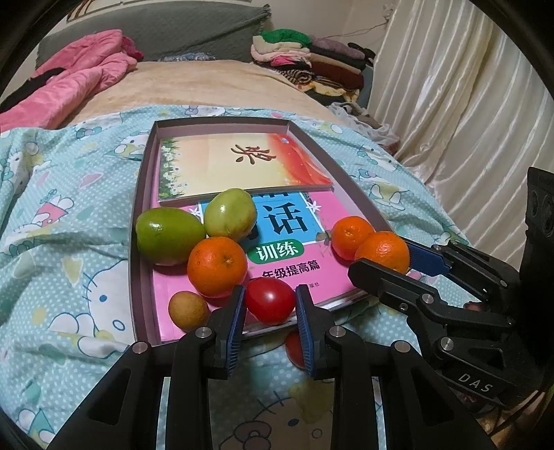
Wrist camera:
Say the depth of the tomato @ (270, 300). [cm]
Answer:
~10.6 centimeters
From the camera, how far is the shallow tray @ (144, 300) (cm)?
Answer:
~11.9 centimeters
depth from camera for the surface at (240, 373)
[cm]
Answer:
~11.6 centimeters
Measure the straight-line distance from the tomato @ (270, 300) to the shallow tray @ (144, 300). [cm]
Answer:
~8.5 centimeters
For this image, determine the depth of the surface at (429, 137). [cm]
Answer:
~99.2 centimeters
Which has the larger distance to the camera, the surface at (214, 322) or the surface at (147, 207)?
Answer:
the surface at (147, 207)
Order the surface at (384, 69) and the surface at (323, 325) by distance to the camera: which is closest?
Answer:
the surface at (323, 325)
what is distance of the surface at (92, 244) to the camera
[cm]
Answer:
~13.1 centimeters
